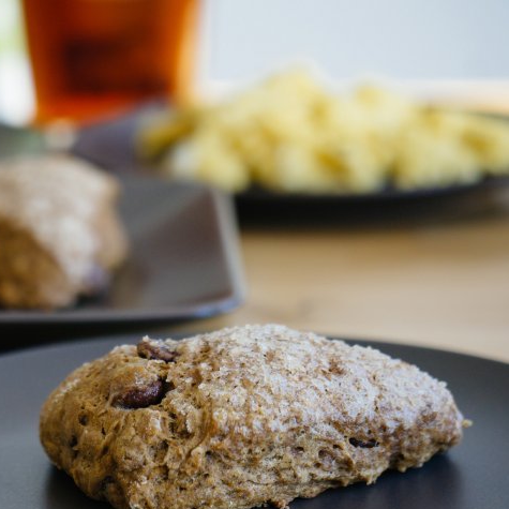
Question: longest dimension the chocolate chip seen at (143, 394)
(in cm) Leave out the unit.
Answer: 1.4

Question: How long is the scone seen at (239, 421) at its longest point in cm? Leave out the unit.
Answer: 9.4

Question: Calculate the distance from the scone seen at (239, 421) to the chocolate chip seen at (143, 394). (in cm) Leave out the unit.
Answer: 2.5

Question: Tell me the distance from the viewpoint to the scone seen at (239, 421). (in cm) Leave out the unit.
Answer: 37.0

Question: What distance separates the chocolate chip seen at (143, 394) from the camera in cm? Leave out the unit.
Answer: 38.0

